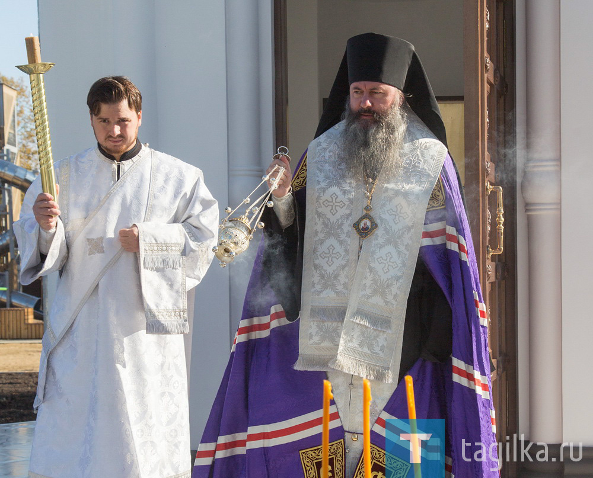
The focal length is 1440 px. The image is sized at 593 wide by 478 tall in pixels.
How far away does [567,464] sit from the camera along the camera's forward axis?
25.0ft

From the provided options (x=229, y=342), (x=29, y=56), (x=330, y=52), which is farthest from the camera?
(x=330, y=52)

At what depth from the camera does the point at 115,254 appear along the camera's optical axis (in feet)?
19.0

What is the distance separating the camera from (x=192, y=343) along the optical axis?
795cm

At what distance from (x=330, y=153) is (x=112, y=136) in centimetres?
103

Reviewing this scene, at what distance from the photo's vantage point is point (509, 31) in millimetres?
8094

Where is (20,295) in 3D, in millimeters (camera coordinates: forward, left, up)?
(26109, 5004, -1032)

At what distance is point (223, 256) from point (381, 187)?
1.06 meters

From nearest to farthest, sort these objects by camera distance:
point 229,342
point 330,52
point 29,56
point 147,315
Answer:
point 29,56, point 147,315, point 229,342, point 330,52

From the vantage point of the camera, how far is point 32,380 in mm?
17672

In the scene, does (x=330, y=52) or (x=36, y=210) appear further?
(x=330, y=52)

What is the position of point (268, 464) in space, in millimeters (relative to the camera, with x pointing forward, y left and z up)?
(5129, 100, -803)

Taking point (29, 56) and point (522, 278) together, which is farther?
point (522, 278)

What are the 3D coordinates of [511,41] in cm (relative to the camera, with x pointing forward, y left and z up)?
(812, -121, 112)

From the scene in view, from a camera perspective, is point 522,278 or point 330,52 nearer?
point 522,278

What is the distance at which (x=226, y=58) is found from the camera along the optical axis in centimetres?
789

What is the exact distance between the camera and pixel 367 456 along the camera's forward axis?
209 centimetres

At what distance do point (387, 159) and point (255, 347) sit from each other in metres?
0.88

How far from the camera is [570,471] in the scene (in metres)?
7.61

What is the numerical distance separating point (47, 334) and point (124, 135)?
0.87 m

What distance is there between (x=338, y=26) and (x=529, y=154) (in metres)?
6.81

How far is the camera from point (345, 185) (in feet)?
17.1

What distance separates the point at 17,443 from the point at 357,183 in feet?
19.4
